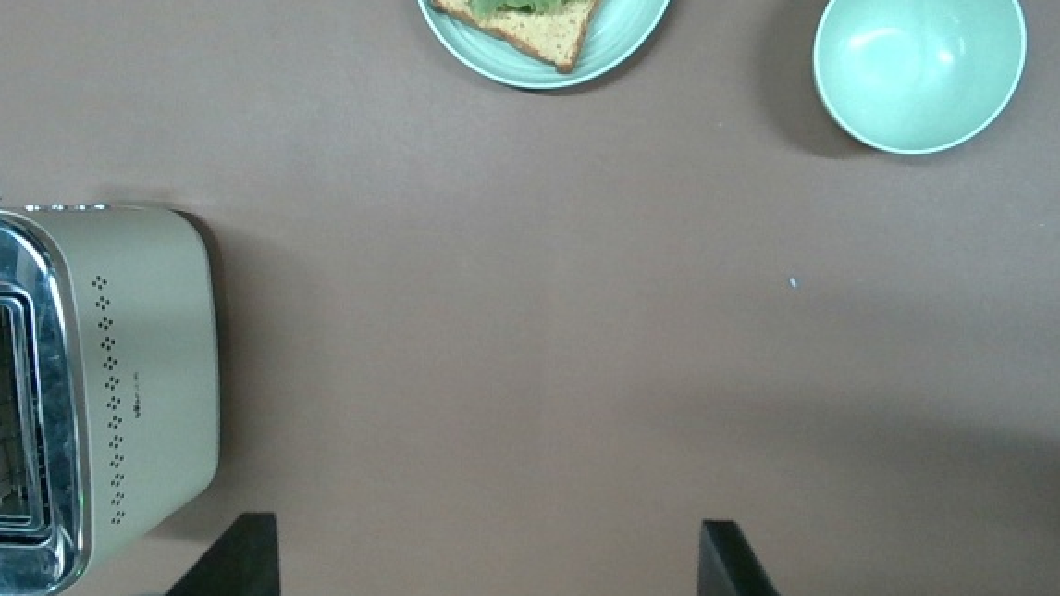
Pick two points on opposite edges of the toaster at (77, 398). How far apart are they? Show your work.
True size: about 24.8 cm
Opposite edges: (77, 206), (77, 578)
Size in the image = 578 - 206 = 372 px
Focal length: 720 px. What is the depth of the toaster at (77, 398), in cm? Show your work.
Depth = focal length * true size / size in the image = 720 * 24.8 / 372 = 48.0 cm
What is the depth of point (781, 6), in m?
0.533
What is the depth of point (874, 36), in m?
0.517
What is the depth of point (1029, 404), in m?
0.547
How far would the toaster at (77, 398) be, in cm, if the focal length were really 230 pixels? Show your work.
Depth = focal length * true size / size in the image = 230 * 24.8 / 372 = 15.3 cm
